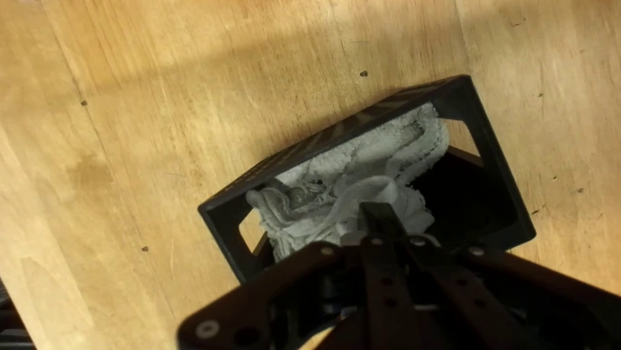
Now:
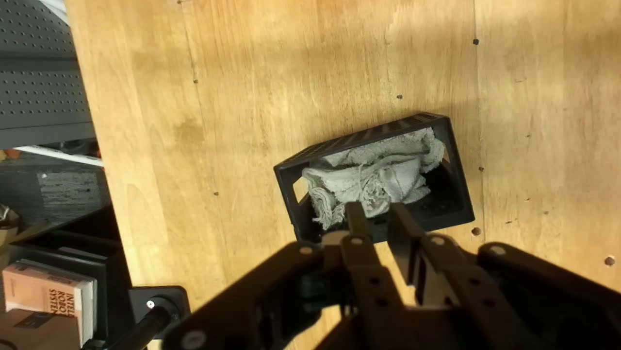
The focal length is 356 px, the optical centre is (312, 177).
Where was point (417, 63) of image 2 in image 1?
[378, 24]
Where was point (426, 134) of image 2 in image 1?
[419, 114]
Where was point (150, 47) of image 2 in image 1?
[11, 68]
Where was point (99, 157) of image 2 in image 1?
hidden
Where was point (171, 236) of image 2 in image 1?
[96, 317]
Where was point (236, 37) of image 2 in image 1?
[126, 32]
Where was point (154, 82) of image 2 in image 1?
[27, 115]
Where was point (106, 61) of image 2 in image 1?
out of view
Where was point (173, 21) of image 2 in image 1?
[34, 25]
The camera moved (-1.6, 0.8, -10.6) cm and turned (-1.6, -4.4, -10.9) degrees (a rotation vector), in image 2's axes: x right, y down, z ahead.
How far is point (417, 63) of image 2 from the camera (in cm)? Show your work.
Same point in image 1: (378, 24)
Lens distortion: small
With the camera's turn undone = (378, 24) rotated by (1.6, 4.4, 10.9) degrees = (437, 27)
Parallax in y = 27 - 63 = -36 px
Pixels from centre = 27 - 177 = -150 px
Depth = (focal length * move down - pixels from centre * move ahead) / parallax = (356 * 0.8 - (-150) * (-10.6)) / (-36) = (284.8 - 1590) / (-36) = -1305.2 / (-36) = 36.3 cm
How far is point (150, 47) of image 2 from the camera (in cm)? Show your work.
Same point in image 1: (11, 68)
Lens distortion: small
With the camera's turn undone = (11, 68) rotated by (1.6, 4.4, 10.9) degrees = (77, 13)
Parallax in x = 77 - 150 = -73 px
Pixels from centre = 77 - 312 = -235 px
Depth = (focal length * move right - pixels from centre * move ahead) / parallax = (356 * (-1.6) - (-235) * (-10.6)) / (-73) = (-569.6 - 2491) / (-73) = -3060.6 / (-73) = 41.9 cm
